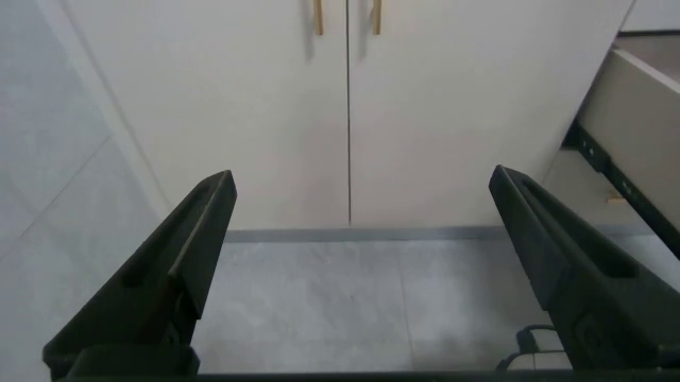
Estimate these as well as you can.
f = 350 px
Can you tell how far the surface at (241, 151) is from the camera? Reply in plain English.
The camera depth at the surface at (241, 151) is 67.8 centimetres.
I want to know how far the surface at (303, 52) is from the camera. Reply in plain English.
The surface at (303, 52) has a depth from the camera of 53.8 centimetres.
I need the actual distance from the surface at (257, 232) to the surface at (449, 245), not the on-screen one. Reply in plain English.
The straight-line distance between the surface at (257, 232) and the surface at (449, 245) is 53.7 centimetres.
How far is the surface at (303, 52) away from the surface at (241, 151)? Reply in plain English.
Straight-line distance, the surface at (303, 52) to the surface at (241, 151): 23.8 centimetres.
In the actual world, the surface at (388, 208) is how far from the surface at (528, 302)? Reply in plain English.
Going straight from the surface at (388, 208) to the surface at (528, 302) covers 41.4 centimetres.
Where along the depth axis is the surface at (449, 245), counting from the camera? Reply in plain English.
The surface at (449, 245) sits 95.5 centimetres from the camera.
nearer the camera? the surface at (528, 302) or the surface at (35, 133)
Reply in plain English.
In the depth comparison of the surface at (528, 302) and the surface at (35, 133), the closer one is the surface at (35, 133).
